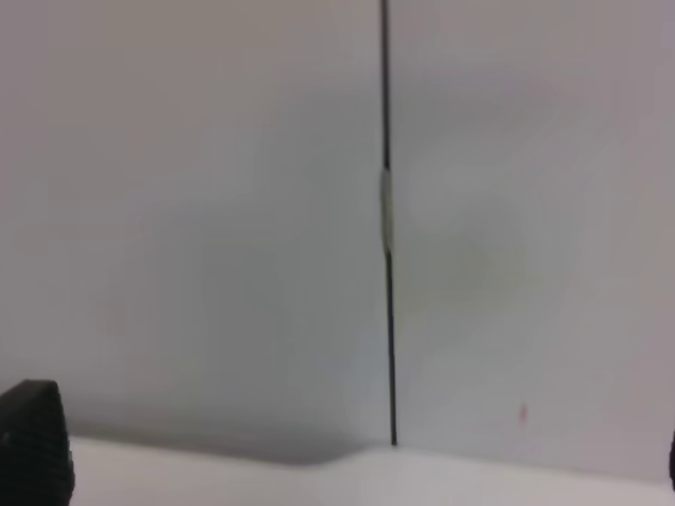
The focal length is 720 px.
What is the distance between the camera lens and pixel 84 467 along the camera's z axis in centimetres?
45.8

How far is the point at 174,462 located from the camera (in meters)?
0.455

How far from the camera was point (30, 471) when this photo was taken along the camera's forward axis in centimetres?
10.7

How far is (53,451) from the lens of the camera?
0.375ft

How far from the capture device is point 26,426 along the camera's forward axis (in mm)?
105

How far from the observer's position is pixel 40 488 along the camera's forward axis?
0.110 meters
